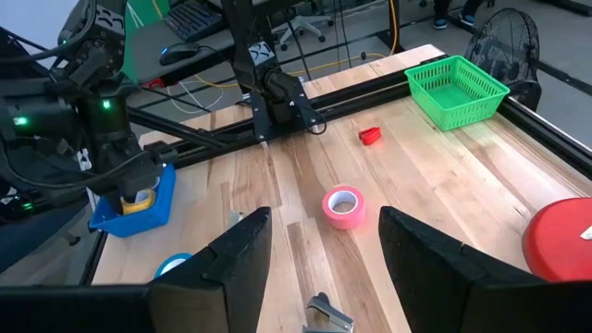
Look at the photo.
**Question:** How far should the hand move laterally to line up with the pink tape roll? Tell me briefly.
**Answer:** My estimate is 0.051 meters right.

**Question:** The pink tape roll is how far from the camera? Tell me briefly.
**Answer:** The depth is 0.417 meters.

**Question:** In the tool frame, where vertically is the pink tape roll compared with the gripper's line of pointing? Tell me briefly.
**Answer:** 0.160 meters down in the tool frame.

